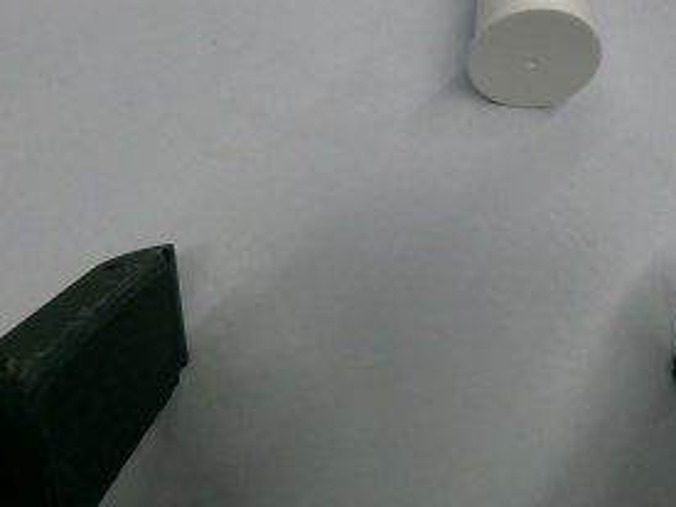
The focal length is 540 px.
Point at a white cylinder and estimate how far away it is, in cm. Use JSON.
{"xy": [534, 55], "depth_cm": 11.0}
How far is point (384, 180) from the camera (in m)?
0.117
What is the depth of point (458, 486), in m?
0.091
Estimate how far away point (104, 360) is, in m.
0.063
